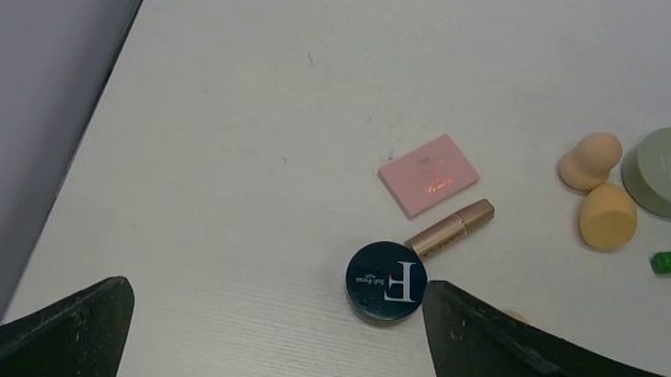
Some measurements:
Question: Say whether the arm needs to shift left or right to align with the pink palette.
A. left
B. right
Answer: B. right

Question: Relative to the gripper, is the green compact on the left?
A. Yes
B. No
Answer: B. No

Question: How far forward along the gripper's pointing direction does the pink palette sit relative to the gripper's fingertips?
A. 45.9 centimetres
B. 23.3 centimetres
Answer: B. 23.3 centimetres

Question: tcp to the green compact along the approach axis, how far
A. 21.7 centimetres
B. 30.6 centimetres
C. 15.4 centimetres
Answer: A. 21.7 centimetres

